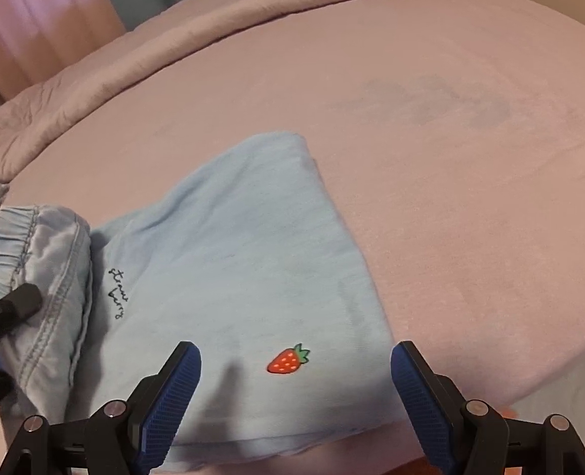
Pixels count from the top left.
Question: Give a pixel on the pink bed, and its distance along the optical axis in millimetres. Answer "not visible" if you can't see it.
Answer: (x=476, y=169), 175 millimetres

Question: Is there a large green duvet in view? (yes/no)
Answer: no

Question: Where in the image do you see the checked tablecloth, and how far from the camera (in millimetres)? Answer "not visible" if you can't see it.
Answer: not visible

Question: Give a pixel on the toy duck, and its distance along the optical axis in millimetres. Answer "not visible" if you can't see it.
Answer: not visible

